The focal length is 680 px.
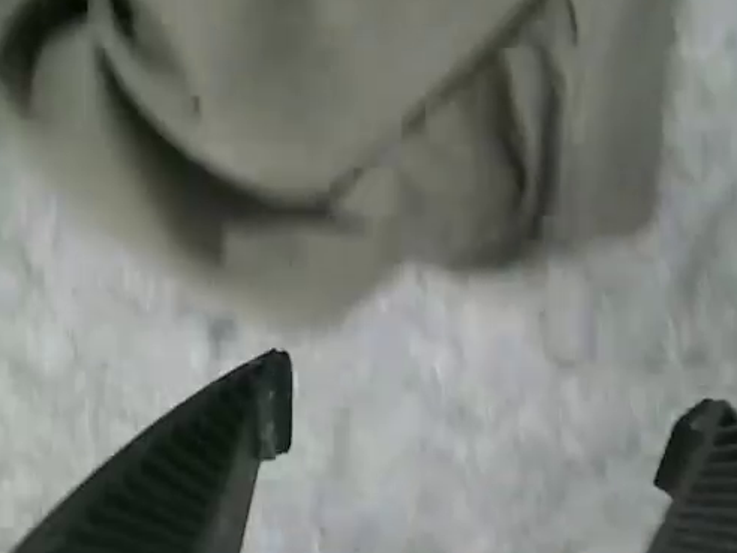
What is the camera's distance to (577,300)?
0.714 ft

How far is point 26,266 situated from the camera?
19.4 centimetres

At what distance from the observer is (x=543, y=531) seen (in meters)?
0.25

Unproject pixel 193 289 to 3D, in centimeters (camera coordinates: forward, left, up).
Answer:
(20.2, 5.3, -0.4)

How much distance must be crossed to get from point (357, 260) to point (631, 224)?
82mm

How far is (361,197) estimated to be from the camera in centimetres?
19.9

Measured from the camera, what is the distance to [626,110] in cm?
19.5

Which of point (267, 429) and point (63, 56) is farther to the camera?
point (63, 56)

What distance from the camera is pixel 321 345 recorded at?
21.5 cm

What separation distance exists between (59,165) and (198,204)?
0.129ft

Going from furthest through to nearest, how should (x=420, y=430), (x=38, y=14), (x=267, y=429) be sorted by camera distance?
(x=420, y=430) → (x=38, y=14) → (x=267, y=429)

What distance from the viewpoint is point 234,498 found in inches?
4.07

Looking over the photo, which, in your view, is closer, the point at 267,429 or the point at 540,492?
the point at 267,429

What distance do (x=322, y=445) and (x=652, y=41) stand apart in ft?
0.51

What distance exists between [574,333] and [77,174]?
0.518ft

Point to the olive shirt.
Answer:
(330, 69)

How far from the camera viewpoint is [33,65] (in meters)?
0.18

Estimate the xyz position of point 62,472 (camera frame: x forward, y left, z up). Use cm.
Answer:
(21.9, 10.0, -6.4)
